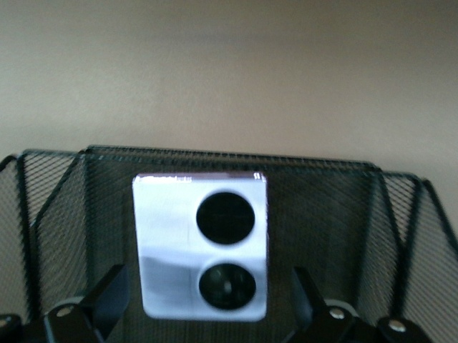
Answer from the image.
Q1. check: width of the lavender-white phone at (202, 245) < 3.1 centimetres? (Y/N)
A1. N

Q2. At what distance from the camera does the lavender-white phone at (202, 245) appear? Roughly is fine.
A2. ~15 centimetres

